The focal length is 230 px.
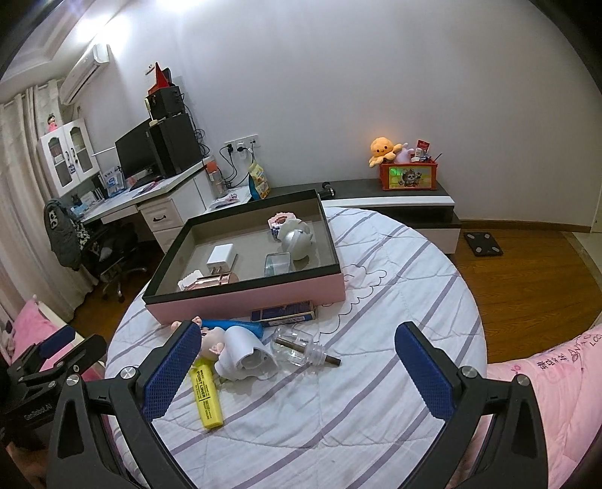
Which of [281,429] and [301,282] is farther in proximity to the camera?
[301,282]

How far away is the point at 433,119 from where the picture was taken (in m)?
1.02

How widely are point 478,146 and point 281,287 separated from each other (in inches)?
62.88

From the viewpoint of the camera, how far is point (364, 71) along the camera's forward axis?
37.45 inches

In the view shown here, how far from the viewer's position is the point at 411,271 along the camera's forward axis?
0.29 m

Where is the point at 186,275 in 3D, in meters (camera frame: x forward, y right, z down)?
(0.392, -0.202, 0.032)

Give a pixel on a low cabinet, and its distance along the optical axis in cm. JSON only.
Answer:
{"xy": [395, 203], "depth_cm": 106.0}

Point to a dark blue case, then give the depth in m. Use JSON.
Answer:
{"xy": [284, 314], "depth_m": 0.270}

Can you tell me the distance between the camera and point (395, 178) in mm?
1127

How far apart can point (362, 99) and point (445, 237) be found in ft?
2.99

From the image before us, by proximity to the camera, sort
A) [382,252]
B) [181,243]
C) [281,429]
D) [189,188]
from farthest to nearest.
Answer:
1. [189,188]
2. [181,243]
3. [382,252]
4. [281,429]

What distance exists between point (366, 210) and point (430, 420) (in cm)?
38.8

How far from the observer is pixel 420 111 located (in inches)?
40.12

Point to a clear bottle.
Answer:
(301, 350)

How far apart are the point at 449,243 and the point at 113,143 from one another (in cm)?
277.5

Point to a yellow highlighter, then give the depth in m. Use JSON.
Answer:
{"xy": [205, 391], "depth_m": 0.201}

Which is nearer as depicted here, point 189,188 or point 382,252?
point 382,252

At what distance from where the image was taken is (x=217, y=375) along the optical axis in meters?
0.23

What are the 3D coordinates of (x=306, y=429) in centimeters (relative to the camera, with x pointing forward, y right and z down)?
(16.8, 0.9, 15.4)

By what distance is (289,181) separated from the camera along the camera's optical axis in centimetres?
148.7

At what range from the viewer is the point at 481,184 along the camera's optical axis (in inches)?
45.96

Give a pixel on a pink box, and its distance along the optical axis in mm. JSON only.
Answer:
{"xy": [263, 293], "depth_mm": 270}
